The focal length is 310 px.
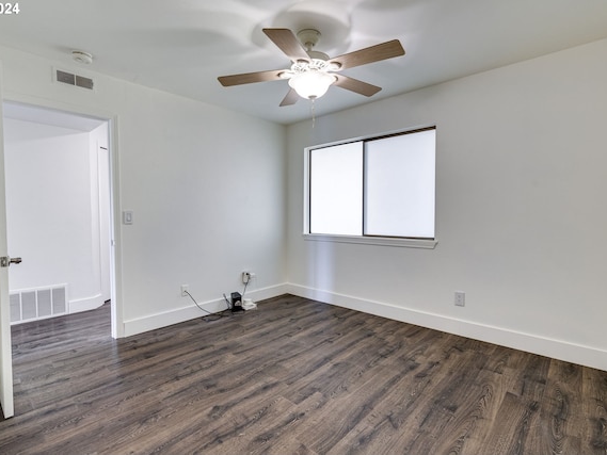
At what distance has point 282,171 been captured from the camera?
4.40 m

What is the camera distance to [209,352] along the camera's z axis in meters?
2.67

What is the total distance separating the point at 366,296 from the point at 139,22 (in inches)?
126

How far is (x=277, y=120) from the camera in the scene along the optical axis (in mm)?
4169

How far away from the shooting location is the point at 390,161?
11.3 ft

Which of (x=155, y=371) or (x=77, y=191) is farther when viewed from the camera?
(x=77, y=191)

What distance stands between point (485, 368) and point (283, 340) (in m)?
1.66

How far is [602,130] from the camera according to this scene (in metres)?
2.18

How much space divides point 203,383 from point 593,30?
358 centimetres

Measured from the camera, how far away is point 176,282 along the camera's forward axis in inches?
132

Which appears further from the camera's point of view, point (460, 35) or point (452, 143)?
point (452, 143)

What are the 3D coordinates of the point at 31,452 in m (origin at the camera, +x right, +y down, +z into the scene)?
(-1.33, 1.10, 1.57)

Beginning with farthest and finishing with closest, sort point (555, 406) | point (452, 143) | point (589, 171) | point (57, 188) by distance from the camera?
point (57, 188)
point (452, 143)
point (589, 171)
point (555, 406)

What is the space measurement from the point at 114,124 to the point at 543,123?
3643 millimetres

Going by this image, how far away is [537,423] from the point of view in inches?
67.0

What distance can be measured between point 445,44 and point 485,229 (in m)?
1.55

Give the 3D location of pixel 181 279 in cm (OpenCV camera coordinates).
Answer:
(-130, 56, 340)

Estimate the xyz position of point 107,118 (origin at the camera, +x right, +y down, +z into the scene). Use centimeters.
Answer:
(-176, -98, 286)

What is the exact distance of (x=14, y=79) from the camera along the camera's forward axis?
2.40m

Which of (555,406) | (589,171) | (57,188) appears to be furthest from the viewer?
(57,188)

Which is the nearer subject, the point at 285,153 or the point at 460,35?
the point at 460,35

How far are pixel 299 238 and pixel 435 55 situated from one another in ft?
8.75

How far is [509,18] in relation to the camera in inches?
76.1
